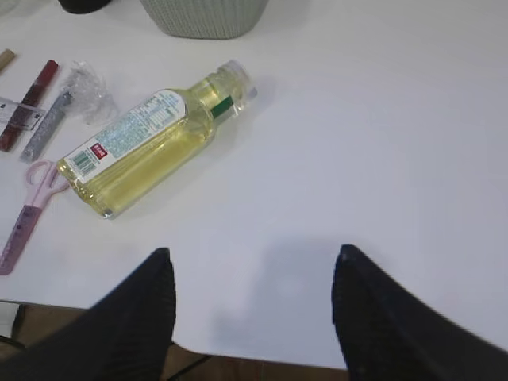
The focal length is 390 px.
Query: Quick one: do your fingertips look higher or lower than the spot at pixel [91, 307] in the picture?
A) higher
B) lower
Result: A)
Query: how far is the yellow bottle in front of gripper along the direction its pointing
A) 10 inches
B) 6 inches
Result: A)
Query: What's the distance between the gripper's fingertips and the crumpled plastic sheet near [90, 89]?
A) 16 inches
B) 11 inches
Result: A)
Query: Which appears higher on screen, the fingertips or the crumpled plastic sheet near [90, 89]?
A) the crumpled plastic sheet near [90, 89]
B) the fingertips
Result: A)
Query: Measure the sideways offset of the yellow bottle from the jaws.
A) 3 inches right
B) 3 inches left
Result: B)
